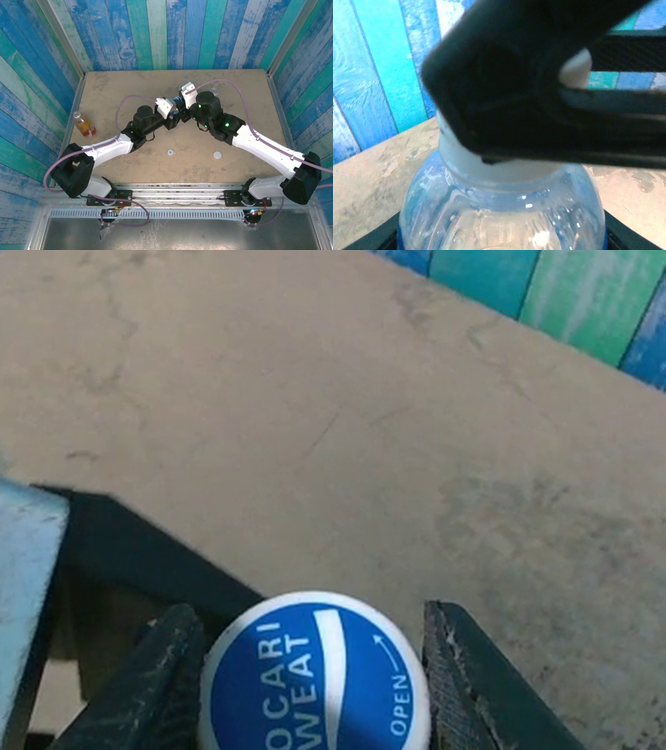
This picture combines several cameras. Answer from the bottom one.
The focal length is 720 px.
- fingers to the blue cap located at (312, 701) how far
I need it in cm.
- 1.5cm
